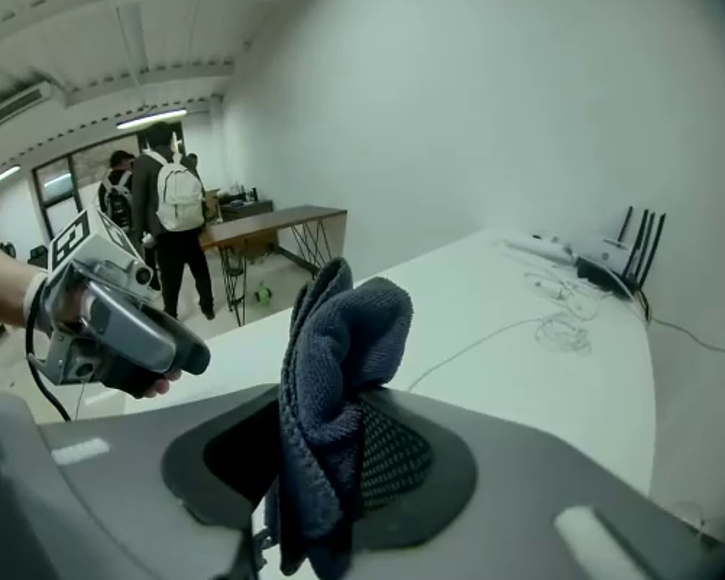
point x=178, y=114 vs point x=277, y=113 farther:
Point x=178, y=114
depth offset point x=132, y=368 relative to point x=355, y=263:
-1.52 m
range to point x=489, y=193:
0.84 m
